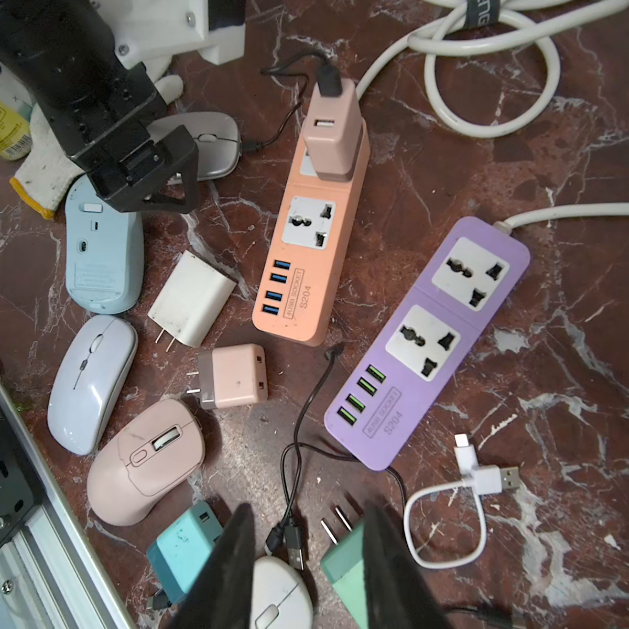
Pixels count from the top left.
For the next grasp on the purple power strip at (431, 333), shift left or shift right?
right
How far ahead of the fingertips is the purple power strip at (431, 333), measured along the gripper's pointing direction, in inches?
5.2
